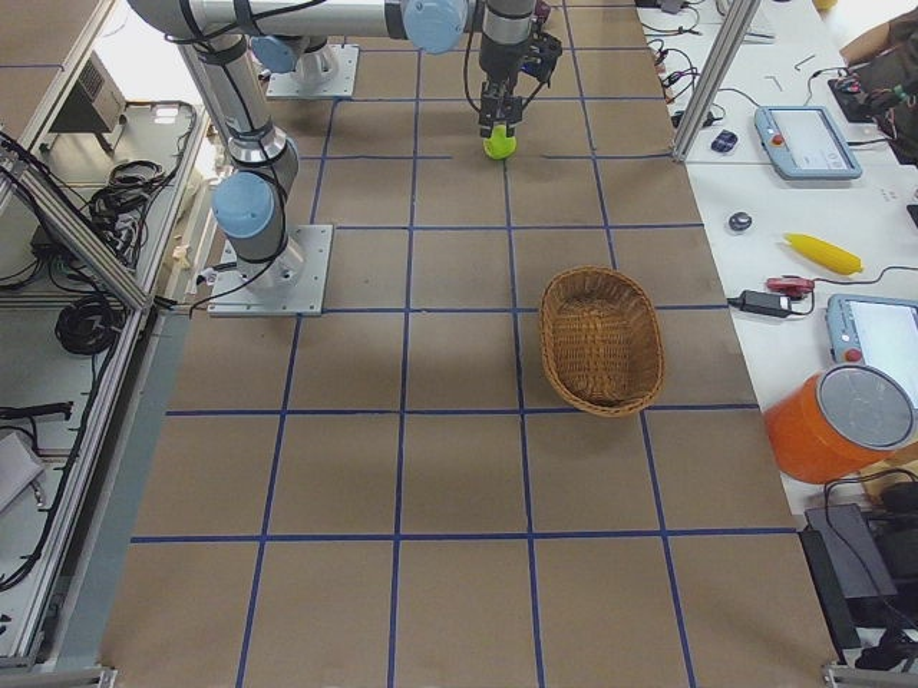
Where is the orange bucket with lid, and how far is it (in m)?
(824, 423), 0.919 m
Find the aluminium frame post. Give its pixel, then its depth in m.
(680, 151), 1.375 m
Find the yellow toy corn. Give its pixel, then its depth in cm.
(819, 251), 130.5 cm
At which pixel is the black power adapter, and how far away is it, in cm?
(772, 304), 125.4 cm
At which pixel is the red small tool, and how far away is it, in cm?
(785, 285), 127.8 cm
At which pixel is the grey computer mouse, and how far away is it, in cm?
(740, 220), 139.0 cm
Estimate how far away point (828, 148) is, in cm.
150.1
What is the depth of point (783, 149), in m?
1.493
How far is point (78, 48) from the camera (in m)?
1.647
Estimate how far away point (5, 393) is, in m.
1.790
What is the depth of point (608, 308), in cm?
116.1
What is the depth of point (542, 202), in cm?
134.2
